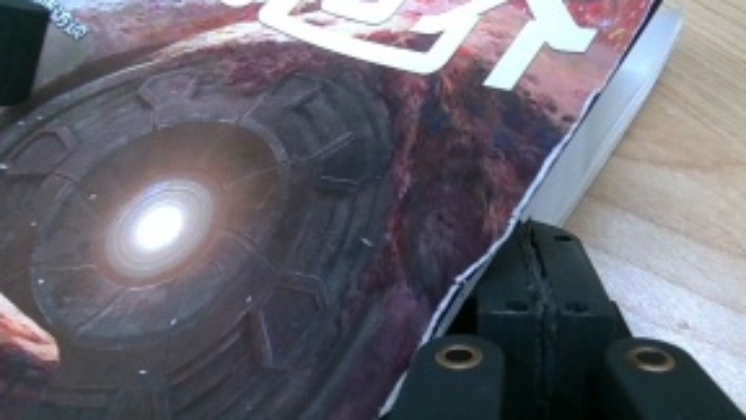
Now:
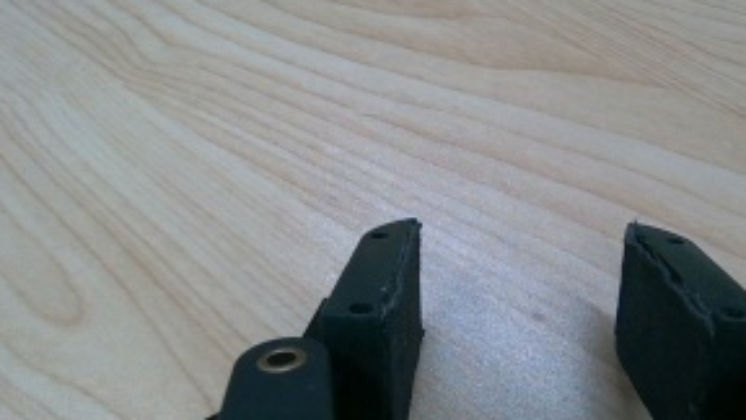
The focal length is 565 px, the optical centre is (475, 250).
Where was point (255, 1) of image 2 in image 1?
hidden
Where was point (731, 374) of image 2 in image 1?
on the gripper
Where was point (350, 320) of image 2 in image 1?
on the gripper
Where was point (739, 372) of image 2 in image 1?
on the gripper
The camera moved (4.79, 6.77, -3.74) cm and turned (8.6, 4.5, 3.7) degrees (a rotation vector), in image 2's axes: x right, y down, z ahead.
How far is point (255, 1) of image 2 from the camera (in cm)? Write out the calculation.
In image 1: hidden, so can't triangulate
Estimated depth ≈ 17.2 cm
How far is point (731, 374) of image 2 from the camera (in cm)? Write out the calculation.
In image 1: it moves with the camera, so can't triangulate
Estimated depth ≈ 6.8 cm
